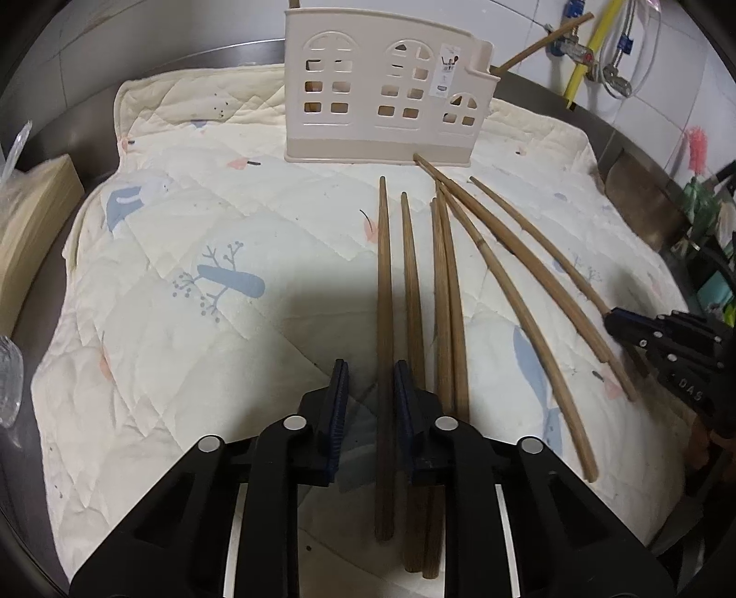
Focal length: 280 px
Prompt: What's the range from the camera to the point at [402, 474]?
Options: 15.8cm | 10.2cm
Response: 10.2cm

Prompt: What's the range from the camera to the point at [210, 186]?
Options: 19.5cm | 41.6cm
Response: 19.5cm

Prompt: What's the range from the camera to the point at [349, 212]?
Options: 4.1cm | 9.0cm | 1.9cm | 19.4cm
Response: 19.4cm

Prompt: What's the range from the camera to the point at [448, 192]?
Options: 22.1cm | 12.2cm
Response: 22.1cm

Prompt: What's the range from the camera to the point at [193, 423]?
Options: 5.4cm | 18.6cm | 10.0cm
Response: 10.0cm

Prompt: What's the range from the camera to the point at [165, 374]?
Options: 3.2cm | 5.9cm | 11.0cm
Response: 11.0cm

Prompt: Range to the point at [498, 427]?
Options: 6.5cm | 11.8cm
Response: 11.8cm

